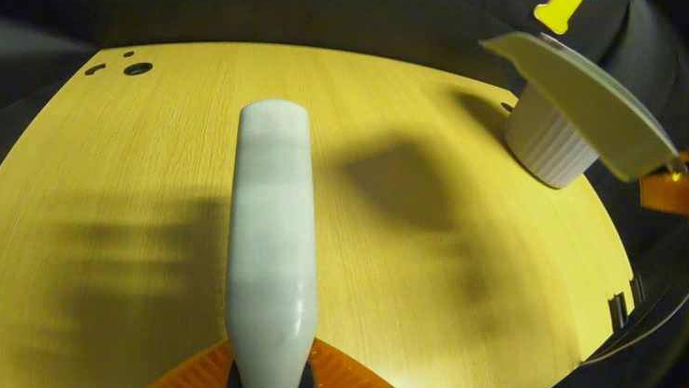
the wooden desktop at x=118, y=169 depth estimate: 240mm
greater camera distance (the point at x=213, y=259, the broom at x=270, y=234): the point at x=213, y=259
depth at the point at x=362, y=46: 565mm
